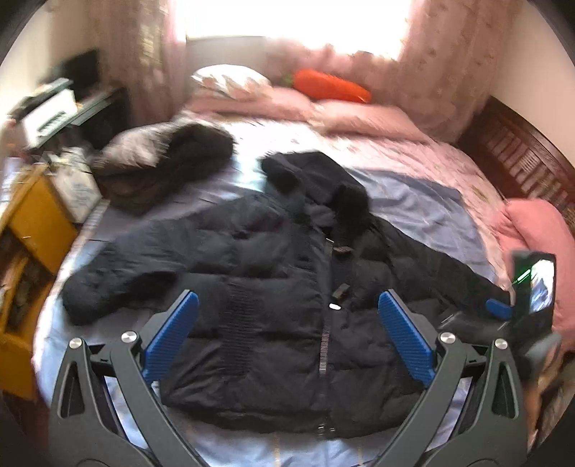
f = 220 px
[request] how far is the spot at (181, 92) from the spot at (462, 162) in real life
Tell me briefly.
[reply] About 197.4 cm apart.
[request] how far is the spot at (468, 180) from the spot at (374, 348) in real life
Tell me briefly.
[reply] About 114.7 cm apart.
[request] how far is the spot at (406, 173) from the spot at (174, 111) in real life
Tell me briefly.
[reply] About 154.9 cm apart.
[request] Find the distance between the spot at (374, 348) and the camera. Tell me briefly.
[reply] 35.5 cm, roughly.
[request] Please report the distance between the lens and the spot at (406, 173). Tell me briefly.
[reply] Maybe 82.3 cm.
